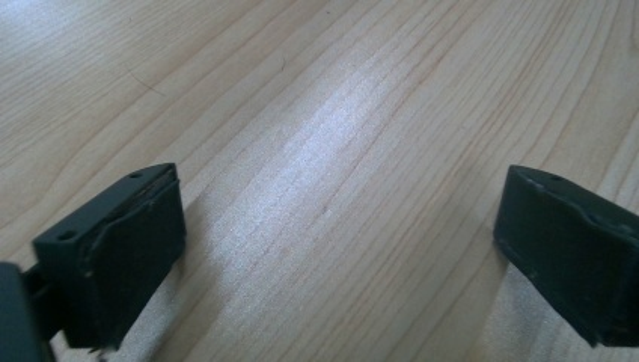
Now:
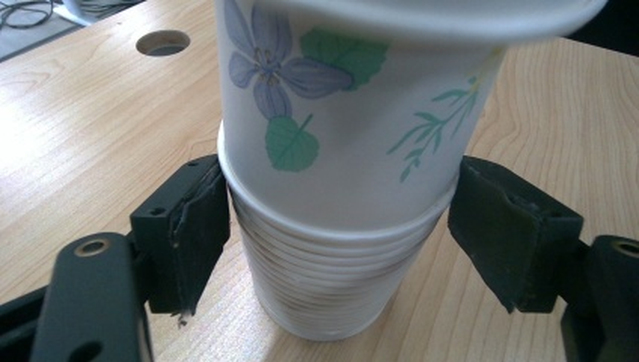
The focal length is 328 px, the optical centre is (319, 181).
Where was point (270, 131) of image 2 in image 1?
out of view
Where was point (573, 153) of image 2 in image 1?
out of view
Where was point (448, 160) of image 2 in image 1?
moved
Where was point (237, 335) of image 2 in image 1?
out of view
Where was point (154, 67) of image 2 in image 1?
out of view
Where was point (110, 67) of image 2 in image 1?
out of view
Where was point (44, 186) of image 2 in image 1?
out of view
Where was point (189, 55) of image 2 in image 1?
out of view
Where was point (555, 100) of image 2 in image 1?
out of view
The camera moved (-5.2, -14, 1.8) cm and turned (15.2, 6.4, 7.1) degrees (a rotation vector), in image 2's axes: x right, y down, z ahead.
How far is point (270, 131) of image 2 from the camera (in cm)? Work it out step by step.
Same point in image 1: out of view, so can't triangulate
Depth ≈ 5.9 cm
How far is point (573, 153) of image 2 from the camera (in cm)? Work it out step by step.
Same point in image 1: out of view, so can't triangulate
Depth ≈ 24.3 cm
